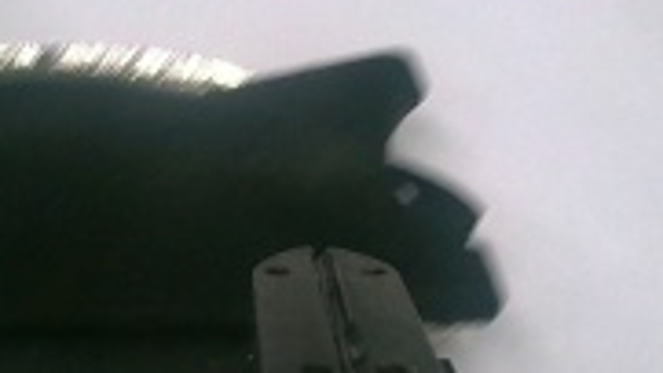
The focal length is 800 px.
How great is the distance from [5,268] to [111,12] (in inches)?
3.80

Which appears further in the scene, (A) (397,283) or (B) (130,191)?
(B) (130,191)

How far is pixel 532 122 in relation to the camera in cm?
19.4

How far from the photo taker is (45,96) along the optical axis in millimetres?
172

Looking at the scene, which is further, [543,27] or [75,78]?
[543,27]

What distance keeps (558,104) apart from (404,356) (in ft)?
0.443

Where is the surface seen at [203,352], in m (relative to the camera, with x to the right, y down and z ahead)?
(-0.020, 0.026, 0.122)

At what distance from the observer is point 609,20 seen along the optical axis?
0.728 ft

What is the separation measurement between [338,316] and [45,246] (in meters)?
0.075

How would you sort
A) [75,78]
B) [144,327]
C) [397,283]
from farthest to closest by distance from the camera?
[75,78] > [144,327] > [397,283]

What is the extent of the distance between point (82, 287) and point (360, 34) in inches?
4.29

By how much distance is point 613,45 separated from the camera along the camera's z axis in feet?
0.706

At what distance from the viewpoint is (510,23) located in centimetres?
21.8

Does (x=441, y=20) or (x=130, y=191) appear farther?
(x=441, y=20)

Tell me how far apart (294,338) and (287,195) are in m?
0.071

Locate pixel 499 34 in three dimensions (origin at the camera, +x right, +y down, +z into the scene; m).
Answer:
(0.043, -0.039, 0.215)

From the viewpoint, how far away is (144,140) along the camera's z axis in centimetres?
16.3

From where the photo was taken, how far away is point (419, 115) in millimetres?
193

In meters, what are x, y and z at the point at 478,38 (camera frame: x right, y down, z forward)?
(0.037, -0.037, 0.214)

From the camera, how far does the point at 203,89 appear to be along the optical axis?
176 millimetres

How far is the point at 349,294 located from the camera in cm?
8.9

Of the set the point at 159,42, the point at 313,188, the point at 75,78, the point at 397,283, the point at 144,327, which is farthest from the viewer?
the point at 159,42
